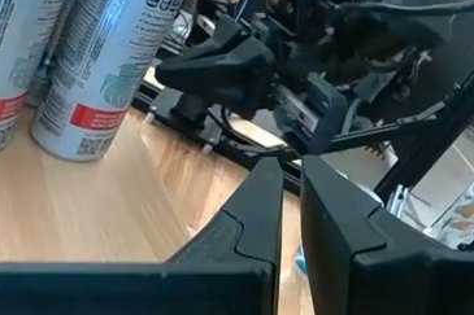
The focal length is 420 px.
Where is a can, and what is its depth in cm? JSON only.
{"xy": [122, 17], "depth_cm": 24.5}
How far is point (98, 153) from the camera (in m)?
0.30
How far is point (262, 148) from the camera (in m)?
0.73
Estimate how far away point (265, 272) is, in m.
0.04
